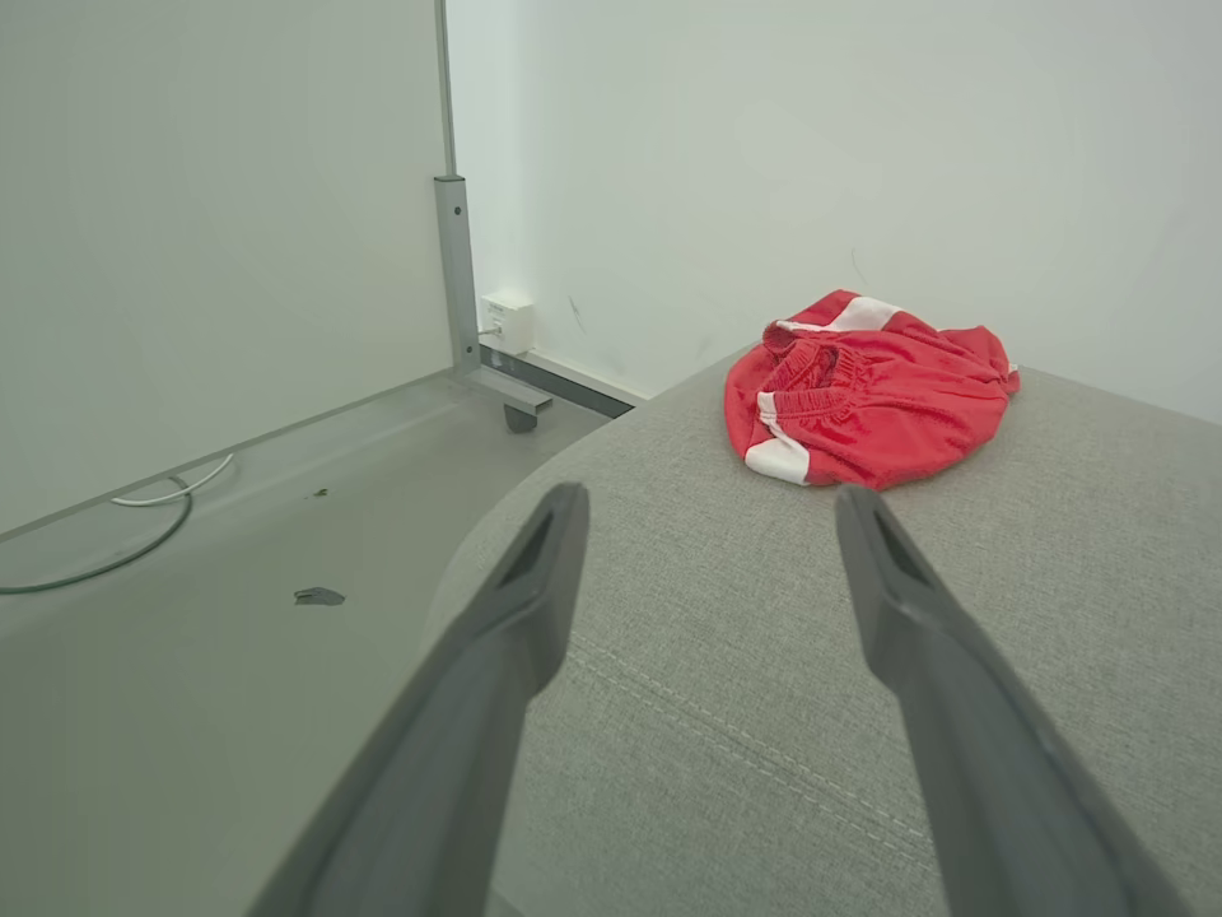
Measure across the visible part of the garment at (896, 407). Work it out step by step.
Physical span ≈ 17.1 cm
Opposite edges: (735, 364), (995, 434)
Span in pixels = sqrt((995 - 735)^2 + (434 - 364)^2) = 269 px
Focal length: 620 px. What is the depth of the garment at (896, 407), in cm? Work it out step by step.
Distance = focal length * physical span / span in pixels = 620 * 17.1 / 269 = 39.4 cm
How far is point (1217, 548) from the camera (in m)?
0.309
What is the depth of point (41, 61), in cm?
49.4
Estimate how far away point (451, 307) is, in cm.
93.8
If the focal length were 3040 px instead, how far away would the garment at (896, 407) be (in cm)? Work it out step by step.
Distance = focal length * physical span / span in pixels = 3040 * 17.1 / 269 = 193.2 cm
